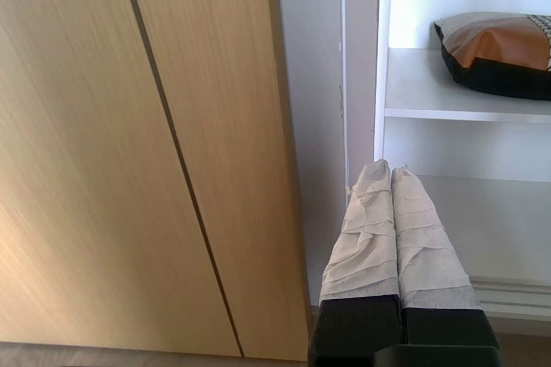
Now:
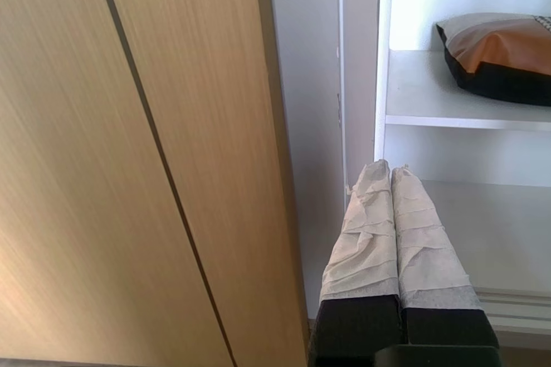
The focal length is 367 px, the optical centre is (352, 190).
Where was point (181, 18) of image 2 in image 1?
[197, 13]
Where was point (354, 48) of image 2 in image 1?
[355, 43]
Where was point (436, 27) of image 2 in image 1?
[434, 25]
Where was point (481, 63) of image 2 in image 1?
[475, 59]
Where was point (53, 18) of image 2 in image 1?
[80, 13]
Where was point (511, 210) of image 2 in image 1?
[506, 203]
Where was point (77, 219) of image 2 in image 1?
[94, 204]
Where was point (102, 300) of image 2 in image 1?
[115, 284]
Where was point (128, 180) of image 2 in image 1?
[143, 167]
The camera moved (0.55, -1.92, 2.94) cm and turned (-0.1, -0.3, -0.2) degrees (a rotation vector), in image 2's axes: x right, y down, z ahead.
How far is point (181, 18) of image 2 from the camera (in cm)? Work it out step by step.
Same point in image 1: (197, 13)
Lens distortion: small
Without the rotation = (197, 13) rotated by (0.1, 0.3, 0.2) degrees = (200, 12)
Disparity in x = 200 - 181 = 19 px
Pixels from centre = 200 - 352 = -152 px
Depth = (focal length × move right - pixels from centre × move ahead) / disparity = (367 × 0.55 - (-152) × 2.94) / 19 = (201.85 - (-446.88)) / 19 = 648.73 / 19 = 34.1 cm
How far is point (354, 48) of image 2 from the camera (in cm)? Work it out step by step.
Same point in image 1: (355, 43)
Lens distortion: small
Without the rotation = (355, 43) rotated by (0.1, 0.3, 0.2) degrees = (357, 42)
Disparity in y = 42 - 48 = -6 px, too small to triangulate
Depth ≈ 48.7 cm
